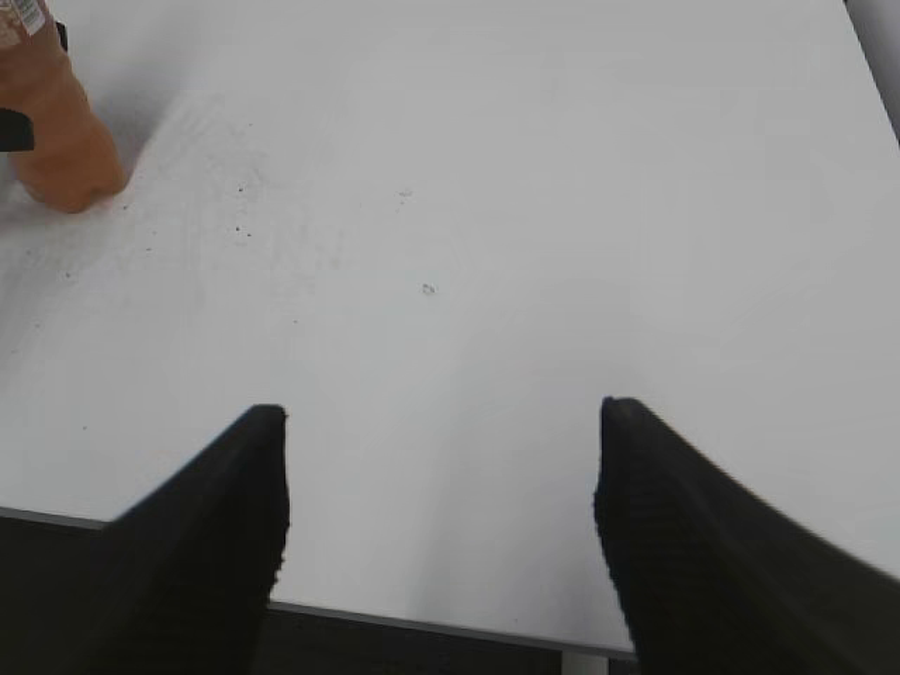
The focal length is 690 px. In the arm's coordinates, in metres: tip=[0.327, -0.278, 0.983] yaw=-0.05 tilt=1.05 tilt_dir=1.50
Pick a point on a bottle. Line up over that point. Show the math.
Bottle: at (73, 168)
Going straight down, the gripper lands at: (419, 668)
Gap right in the image: about -0.218 m
Gap up in the image: about 0.279 m
Image right, in the arm's axes = (cos(yaw), sin(yaw)) = (cos(-0.05), sin(-0.05)) = (0.999, -0.050)
Image up, in the arm's axes = (-sin(yaw), cos(yaw)) = (0.050, 0.999)
Move = gap right * image right + gap up * image up = -0.218 * (0.999, -0.050) + 0.279 * (0.050, 0.999) = (-0.204, 0.290) m
Target = tip + move = (0.327, -0.278) + (-0.204, 0.290) = (0.123, 0.012) m
Length of the move = sqrt((-0.204)^2 + 0.290^2) = 0.355 m
Lined up to begin with (within 0.02 m)? 0.355 >= 0.02, so no
